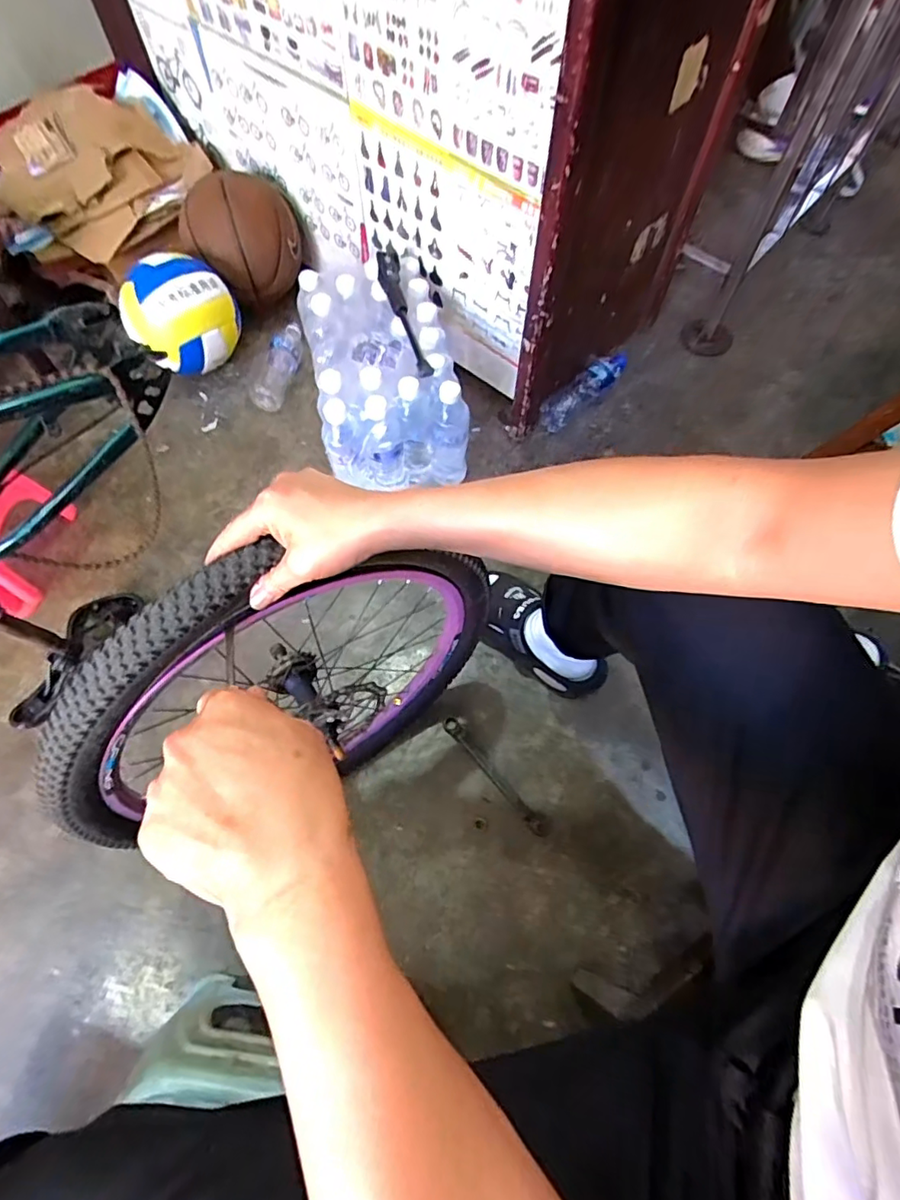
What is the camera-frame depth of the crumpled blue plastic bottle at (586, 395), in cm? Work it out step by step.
Opposite edges: (540, 427), (625, 354)
Physical span across the line of sight ≈ 22.4 cm
Span in the image = √((625 − 540)² + (427 − 354)²) = 112 px
Focal length ≈ 560 px
Distance from the camera = focal length × physical span ÷ span in the image = 560 × 22.4 ÷ 112 = 112.0 cm
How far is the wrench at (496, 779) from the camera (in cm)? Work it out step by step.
Opposite edges: (446, 718), (547, 834)
Physical span across the line of sight ≈ 22.7 cm
Span in the image = √((547 − 446)² + (834 − 718)²) = 154 px
Distance from the camera = focal length × physical span ÷ span in the image = 560 × 22.7 ÷ 154 = 82.5 cm
